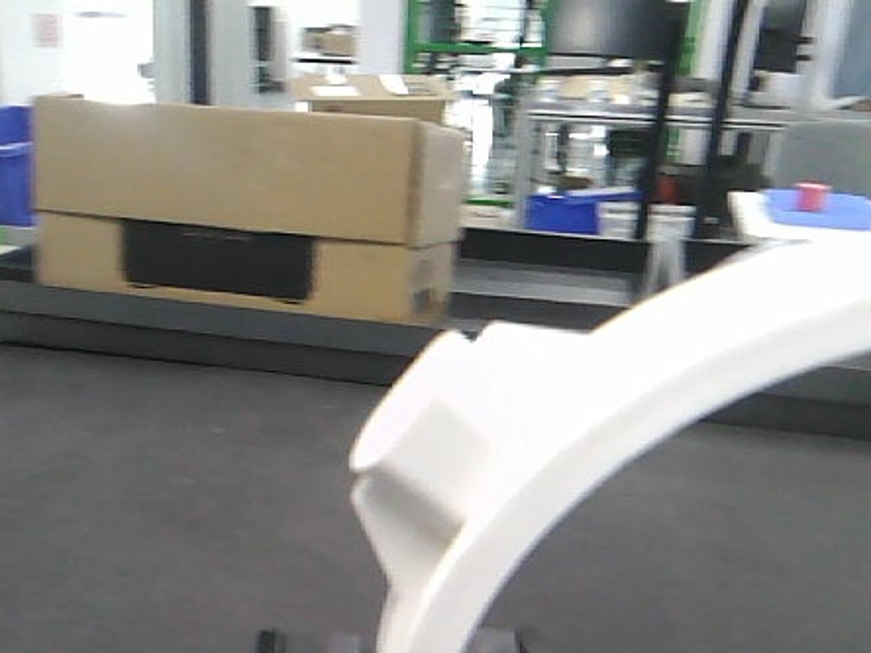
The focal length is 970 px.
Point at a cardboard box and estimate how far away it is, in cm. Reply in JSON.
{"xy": [273, 210], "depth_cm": 107.2}
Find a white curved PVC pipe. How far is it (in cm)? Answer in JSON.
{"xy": [505, 426], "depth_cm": 9.0}
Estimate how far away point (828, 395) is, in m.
0.967
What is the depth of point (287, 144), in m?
1.045
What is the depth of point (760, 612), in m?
0.711
